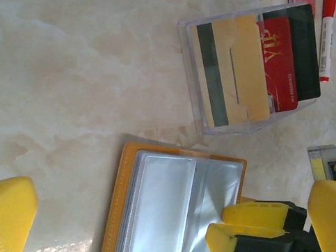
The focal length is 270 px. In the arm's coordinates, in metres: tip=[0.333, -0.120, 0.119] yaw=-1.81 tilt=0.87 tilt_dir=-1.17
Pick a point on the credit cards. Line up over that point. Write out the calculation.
Credit cards: pixel (258, 66)
Spot straight below the gripper: (55, 149)
Gap right in the picture ≈ 0.149 m
Gap up in the picture ≈ 0.059 m
Picture right, in the arm's axes = (cos(yaw), sin(yaw)) = (cos(-1.81), sin(-1.81)) = (-0.237, -0.972)
Picture up, in the arm's axes = (-sin(yaw), cos(yaw)) = (0.972, -0.237)
Move = gap right × picture right + gap up × picture up = 0.149 × (-0.237, -0.972) + 0.059 × (0.972, -0.237) = (0.022, -0.159) m
Target = tip + move = (0.333, -0.120) + (0.022, -0.159) = (0.355, -0.279) m
Distance to move = √(0.022² + (-0.159)²) = 0.161 m
Lined up already (within 0.02 m)? 0.161 ≥ 0.02, so no
